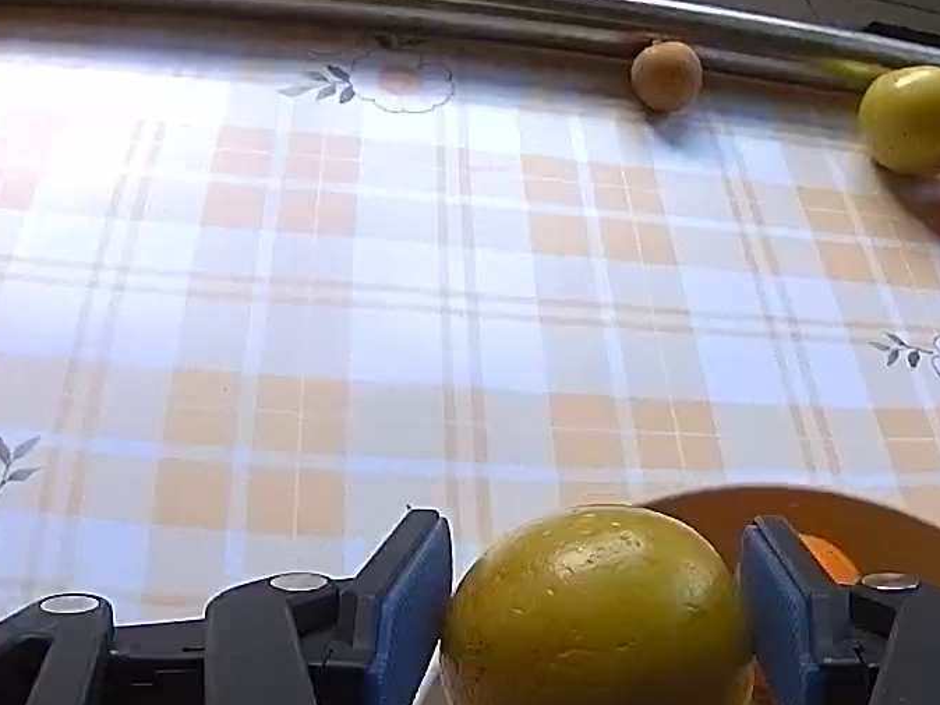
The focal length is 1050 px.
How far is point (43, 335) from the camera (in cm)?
26.3
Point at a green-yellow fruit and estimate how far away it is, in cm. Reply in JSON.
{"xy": [597, 640], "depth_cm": 11.5}
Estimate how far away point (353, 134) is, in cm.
35.0
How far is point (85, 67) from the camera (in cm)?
33.9
